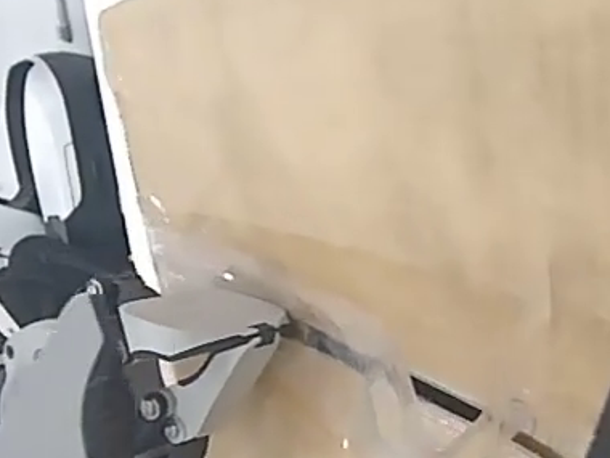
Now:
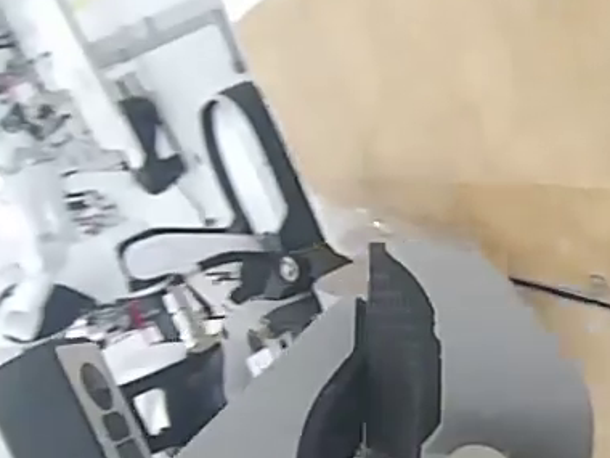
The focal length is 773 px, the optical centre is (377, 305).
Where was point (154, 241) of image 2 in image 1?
out of view
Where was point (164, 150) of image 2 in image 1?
out of view
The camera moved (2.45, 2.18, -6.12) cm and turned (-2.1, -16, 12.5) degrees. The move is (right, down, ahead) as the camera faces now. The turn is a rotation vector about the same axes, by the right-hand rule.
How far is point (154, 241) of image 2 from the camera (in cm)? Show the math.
Match in image 1: out of view, so can't triangulate
Depth ≈ 248.4 cm
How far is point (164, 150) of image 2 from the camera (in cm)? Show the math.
Match in image 1: out of view, so can't triangulate
Depth ≈ 448.8 cm
